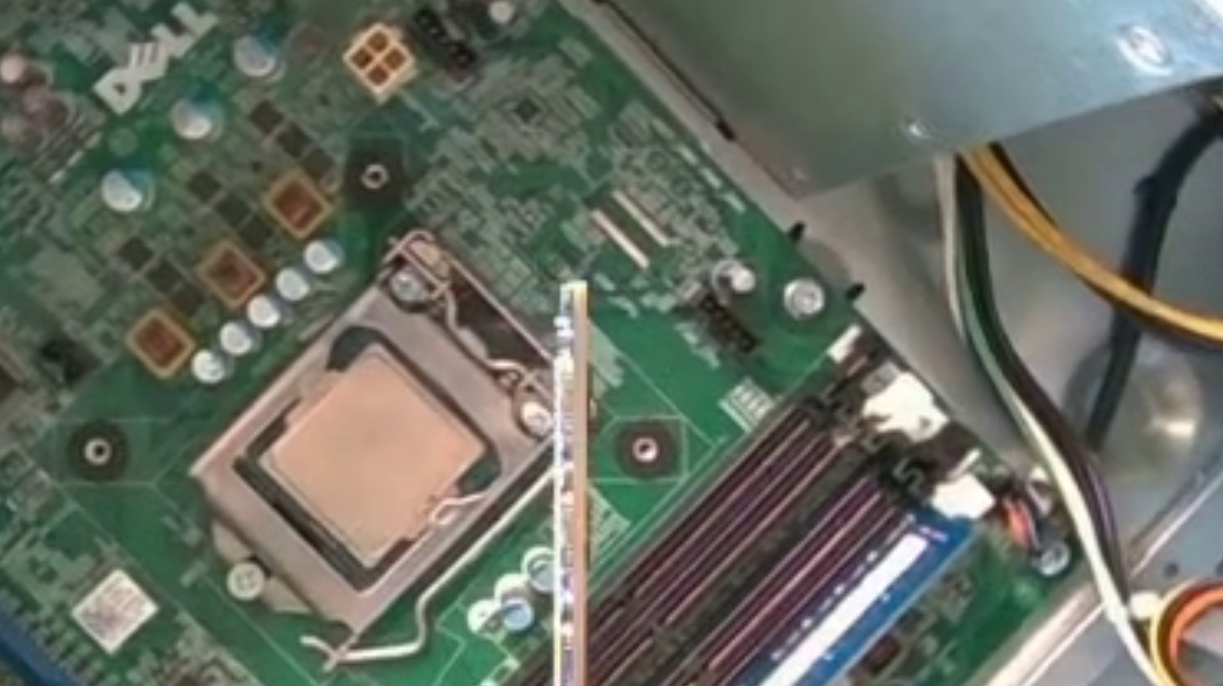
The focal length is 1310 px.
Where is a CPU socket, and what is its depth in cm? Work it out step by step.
Position in the image: (380, 456)
Endpoints: (271, 569), (514, 326)
Size in the image = √((514 − 271)² + (569 − 326)²) = 344 px
Real size ≈ 6.6 cm
Depth = focal length × real size / size in the image = 1310 × 6.6 / 344 = 25.1 cm
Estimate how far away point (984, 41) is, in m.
0.157
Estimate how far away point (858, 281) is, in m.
0.272
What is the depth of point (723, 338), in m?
0.253
